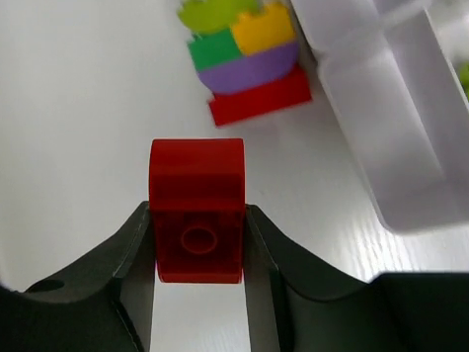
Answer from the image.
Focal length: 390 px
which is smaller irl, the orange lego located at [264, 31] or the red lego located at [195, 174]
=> orange lego
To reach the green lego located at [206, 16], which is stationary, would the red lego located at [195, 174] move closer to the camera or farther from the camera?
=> farther
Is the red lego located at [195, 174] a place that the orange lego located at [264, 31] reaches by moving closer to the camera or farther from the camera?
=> closer
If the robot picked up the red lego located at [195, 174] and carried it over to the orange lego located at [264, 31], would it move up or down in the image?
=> up
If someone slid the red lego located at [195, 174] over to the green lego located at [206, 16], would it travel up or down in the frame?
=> up
